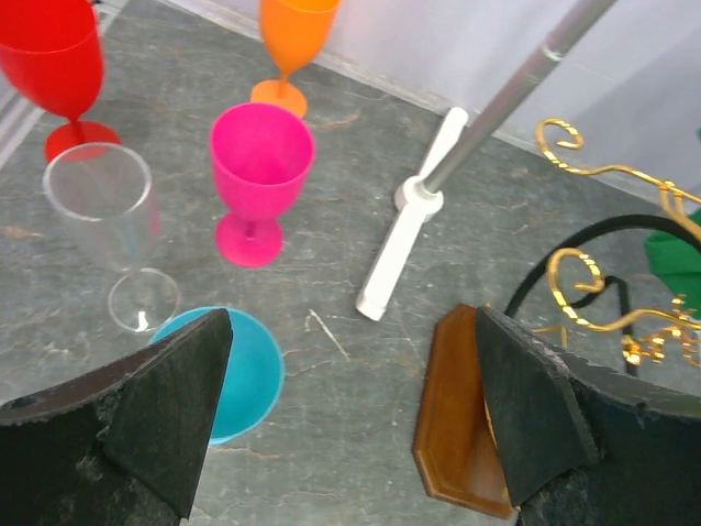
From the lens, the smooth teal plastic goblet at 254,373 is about 0.29 metres away.
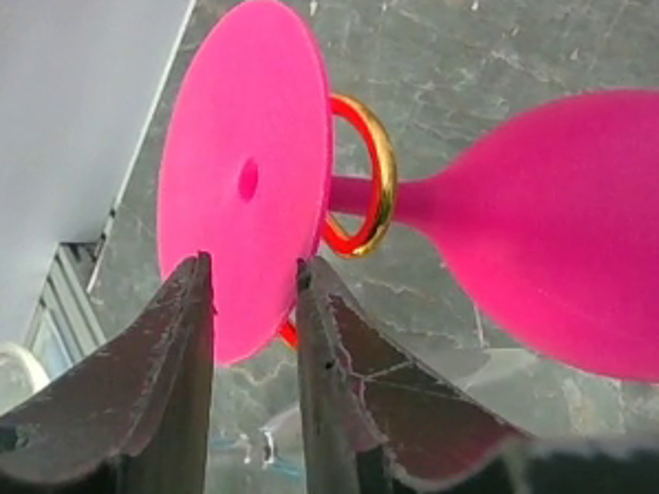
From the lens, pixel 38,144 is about 0.80 metres away.
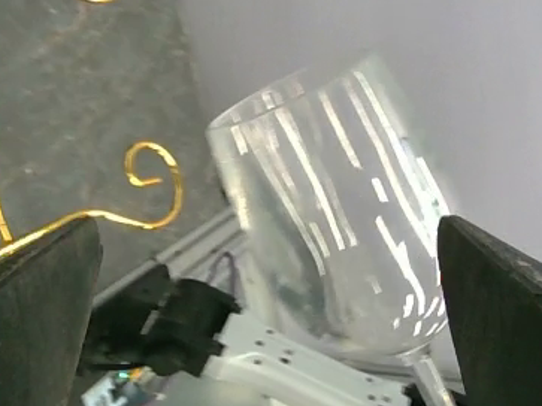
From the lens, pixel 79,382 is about 0.62 metres away.
